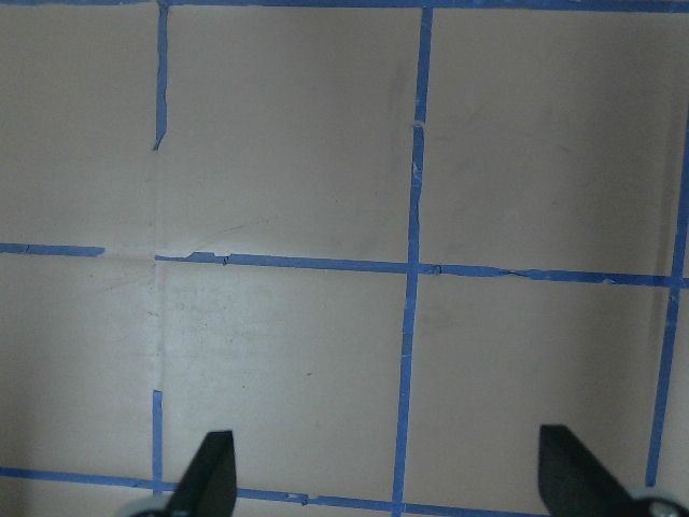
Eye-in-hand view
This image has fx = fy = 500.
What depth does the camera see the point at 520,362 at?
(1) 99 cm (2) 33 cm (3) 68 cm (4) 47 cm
(4)
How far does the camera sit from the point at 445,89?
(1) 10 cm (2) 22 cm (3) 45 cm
(3)
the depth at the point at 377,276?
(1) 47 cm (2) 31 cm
(1)
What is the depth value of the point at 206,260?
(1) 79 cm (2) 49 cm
(2)
